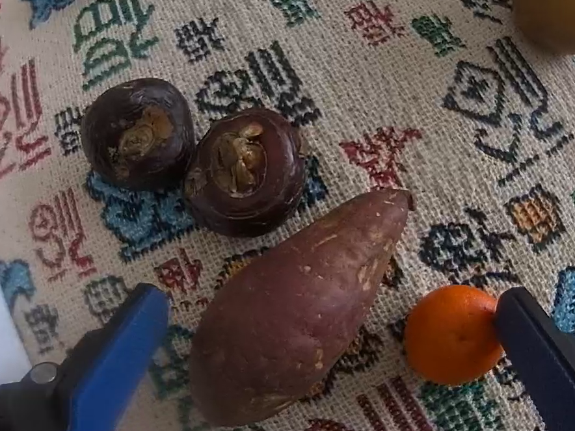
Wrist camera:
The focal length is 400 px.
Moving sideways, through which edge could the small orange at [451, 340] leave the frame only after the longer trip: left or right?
Left.
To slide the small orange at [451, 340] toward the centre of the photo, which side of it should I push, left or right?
Right.
